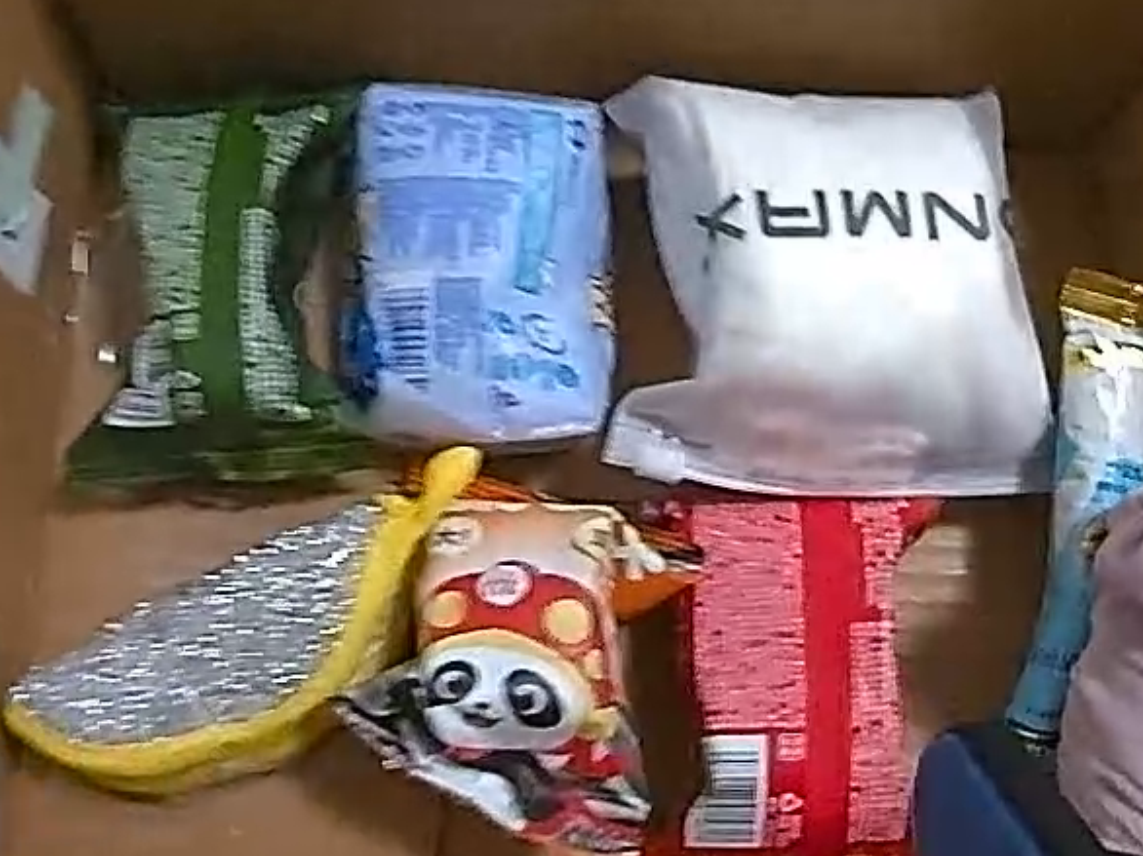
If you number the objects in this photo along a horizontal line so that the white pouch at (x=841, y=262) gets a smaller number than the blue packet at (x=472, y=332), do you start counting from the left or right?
right
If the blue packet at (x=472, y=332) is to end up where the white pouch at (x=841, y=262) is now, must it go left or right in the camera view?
right
